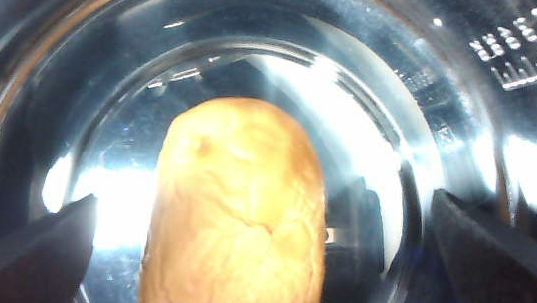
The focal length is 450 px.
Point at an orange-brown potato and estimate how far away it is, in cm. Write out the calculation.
Pixel: (234, 262)
Endpoints: (152, 217), (323, 217)
Size in the image = 323 - 152 = 171 px
True size ≈ 4.5 cm
Distance = focal length × true size / size in the image = 450 × 4.5 / 171 = 11.8 cm
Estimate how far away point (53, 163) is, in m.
0.16
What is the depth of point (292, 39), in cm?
16.4
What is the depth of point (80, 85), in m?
0.16
